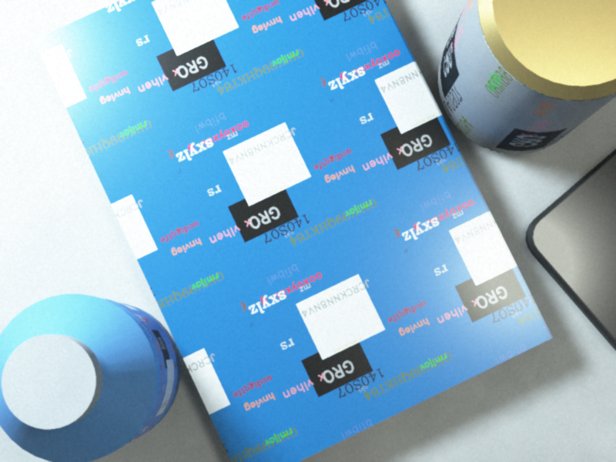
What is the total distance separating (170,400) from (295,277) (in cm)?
7.1

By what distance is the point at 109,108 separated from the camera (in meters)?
0.50

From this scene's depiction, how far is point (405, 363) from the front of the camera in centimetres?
48.7

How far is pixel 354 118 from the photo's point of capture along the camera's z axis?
1.630ft

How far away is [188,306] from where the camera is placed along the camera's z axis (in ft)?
1.60

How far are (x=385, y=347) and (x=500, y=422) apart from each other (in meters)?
0.06

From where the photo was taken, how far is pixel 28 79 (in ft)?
1.70

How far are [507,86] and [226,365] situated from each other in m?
0.17

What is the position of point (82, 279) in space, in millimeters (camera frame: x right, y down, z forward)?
(-97, 21, 508)

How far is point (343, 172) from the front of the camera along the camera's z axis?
1.623ft

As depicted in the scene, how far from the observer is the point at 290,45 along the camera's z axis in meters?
0.50

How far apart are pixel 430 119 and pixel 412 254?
57 mm

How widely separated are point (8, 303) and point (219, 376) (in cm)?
9.9

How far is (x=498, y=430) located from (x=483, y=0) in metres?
0.20

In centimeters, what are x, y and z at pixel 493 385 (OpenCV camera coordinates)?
(7.9, 6.6, 50.6)

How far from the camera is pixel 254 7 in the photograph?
501 millimetres

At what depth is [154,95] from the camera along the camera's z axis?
49.7 centimetres

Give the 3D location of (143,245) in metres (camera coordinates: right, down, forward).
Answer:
(-0.068, 0.006, 0.491)
